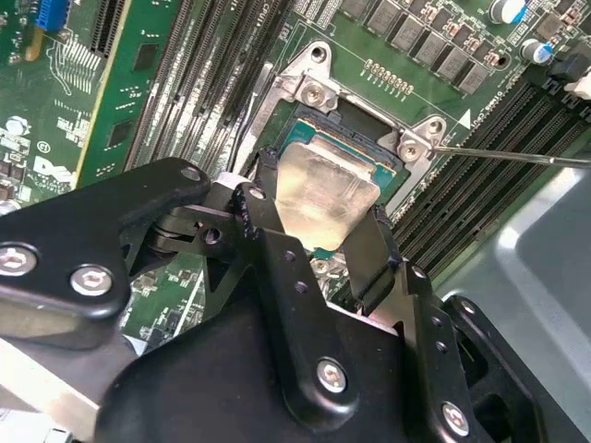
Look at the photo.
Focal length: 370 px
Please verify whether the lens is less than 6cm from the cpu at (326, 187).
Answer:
no
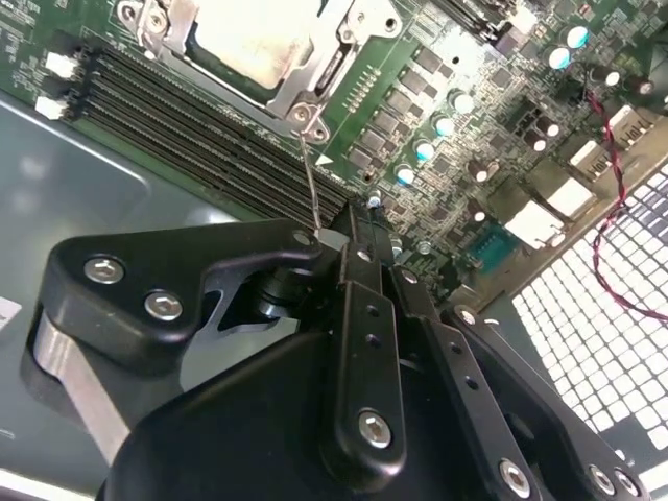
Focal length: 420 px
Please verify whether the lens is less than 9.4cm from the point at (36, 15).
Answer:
no
